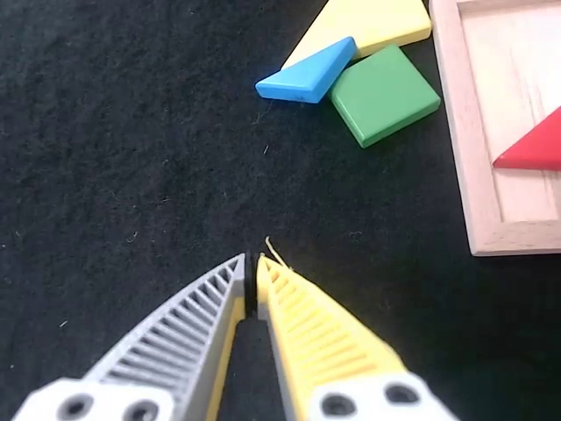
<question>The point at x=103, y=67 to the point at x=539, y=196, how far in inches?</question>
<answer>about 8.4 inches</answer>
<question>Would you say the point at x=227, y=28 lies more than 4 inches from where the camera is?</question>
<answer>yes</answer>
<question>Work out which of the point at x=411, y=105 and the point at x=103, y=67 is closer to the camera.</question>
<answer>the point at x=411, y=105</answer>
<question>Range to the point at x=539, y=196 in inches?</question>
<answer>about 5.9 inches</answer>
<question>Between the point at x=394, y=50 and the point at x=114, y=46, which is at greater depth?</question>
<answer>the point at x=114, y=46</answer>
<question>Less than 3 inches from the camera: is that where the point at x=319, y=190 is?</question>
<answer>no</answer>
<question>Estimate the distance that separates the point at x=319, y=190 and the point at x=394, y=50. (Unit: inches)</question>
<answer>about 2.8 inches</answer>
<question>how far apart the point at x=411, y=105 and the point at x=227, y=28
(Unit: inches)</question>
<answer>about 4.1 inches</answer>
